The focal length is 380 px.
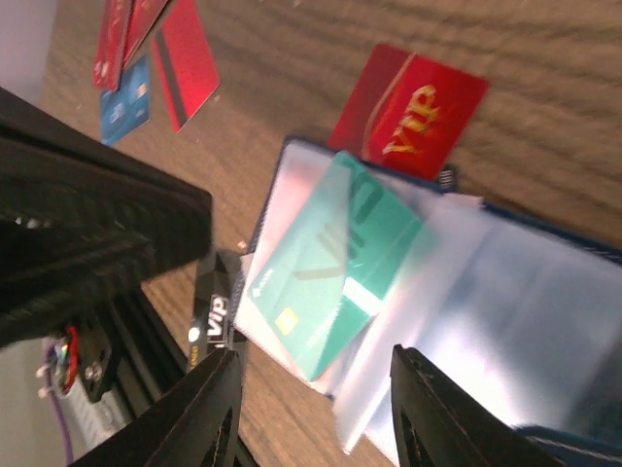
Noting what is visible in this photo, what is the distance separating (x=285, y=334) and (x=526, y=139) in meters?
0.12

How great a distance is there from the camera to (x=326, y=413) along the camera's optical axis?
174 millimetres

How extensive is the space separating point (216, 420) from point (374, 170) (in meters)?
0.10

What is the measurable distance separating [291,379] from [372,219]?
0.312ft

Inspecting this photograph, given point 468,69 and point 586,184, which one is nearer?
point 586,184

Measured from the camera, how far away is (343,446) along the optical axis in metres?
0.15

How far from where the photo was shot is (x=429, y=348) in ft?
0.43

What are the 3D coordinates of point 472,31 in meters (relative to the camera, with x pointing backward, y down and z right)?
(-0.136, -0.073, 0.059)

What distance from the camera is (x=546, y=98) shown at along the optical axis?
0.395 ft

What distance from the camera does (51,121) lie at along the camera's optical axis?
8.5 cm

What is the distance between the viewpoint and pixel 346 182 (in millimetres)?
151

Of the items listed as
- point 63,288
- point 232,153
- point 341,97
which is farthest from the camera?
point 232,153

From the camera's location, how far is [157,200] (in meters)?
0.08

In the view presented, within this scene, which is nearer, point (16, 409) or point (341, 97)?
point (341, 97)

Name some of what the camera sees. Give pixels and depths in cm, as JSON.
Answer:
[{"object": "teal credit card", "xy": [326, 268], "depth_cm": 15.7}, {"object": "red VIP card", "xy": [412, 113], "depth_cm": 14.9}]

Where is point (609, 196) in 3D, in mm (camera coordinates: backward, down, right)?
(-110, -11, 88)

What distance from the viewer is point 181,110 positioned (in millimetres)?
255

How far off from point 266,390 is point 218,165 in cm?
13.1
